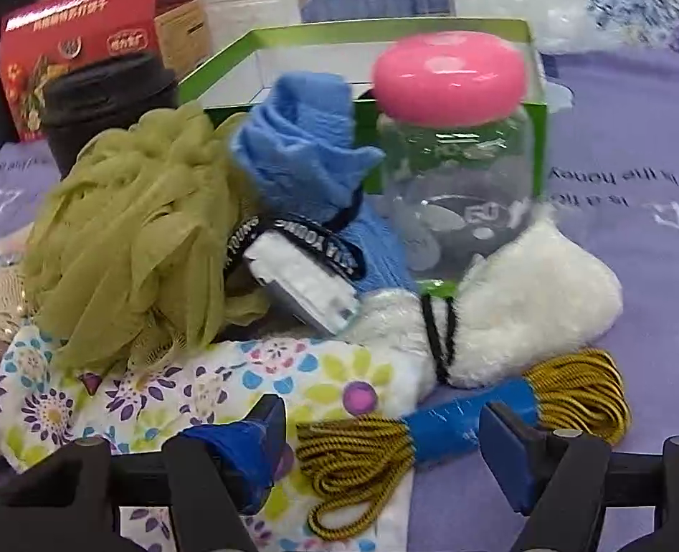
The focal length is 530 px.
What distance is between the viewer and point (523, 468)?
0.09 metres

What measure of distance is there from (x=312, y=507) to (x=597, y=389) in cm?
11.5

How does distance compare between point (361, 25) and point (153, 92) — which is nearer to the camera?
point (153, 92)

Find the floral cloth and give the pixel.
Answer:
(215,383)

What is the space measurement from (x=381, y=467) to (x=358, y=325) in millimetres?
62

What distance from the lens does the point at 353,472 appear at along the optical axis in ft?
0.54

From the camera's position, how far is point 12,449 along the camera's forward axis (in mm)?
171

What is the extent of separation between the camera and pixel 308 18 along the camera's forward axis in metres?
0.56

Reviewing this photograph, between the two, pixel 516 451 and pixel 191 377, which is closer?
pixel 516 451

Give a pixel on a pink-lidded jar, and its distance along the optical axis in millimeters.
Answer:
(458,145), 206 millimeters

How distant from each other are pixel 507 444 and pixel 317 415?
0.09 meters

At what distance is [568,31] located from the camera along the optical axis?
482 mm

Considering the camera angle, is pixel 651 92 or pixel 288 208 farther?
pixel 651 92

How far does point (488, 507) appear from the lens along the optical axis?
0.553ft

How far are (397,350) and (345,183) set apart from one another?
0.07 m

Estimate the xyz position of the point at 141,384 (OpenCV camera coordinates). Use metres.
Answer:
(-0.083, 0.044, 0.208)

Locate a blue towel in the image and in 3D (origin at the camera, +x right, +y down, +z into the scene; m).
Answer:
(308, 153), at (-0.011, -0.043, 0.185)

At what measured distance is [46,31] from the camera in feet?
1.59

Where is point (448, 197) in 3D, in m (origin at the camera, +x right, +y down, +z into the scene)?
(0.045, -0.033, 0.219)

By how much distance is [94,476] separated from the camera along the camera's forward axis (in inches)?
2.94

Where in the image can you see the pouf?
(135, 239)
